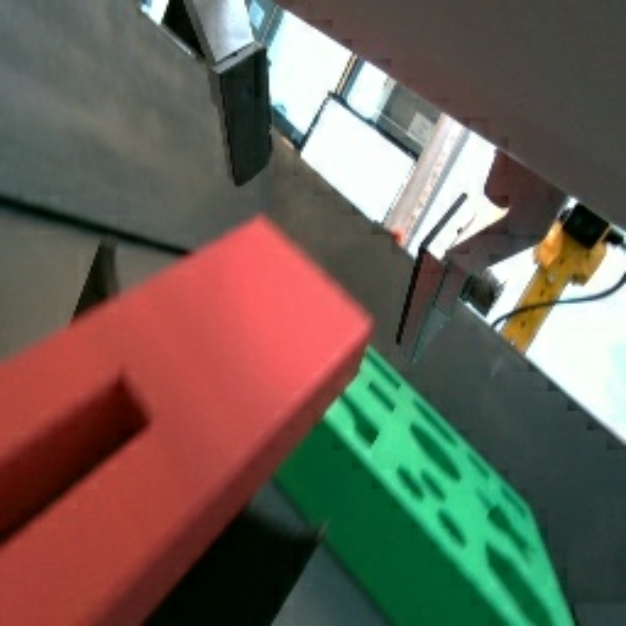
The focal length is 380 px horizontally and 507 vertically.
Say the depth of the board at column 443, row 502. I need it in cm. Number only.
26.0
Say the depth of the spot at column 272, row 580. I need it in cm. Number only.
11.4
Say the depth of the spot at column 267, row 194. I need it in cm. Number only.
63.1
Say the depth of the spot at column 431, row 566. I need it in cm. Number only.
21.6
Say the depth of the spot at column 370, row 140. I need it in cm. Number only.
256.3
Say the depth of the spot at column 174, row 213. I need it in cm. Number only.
42.6
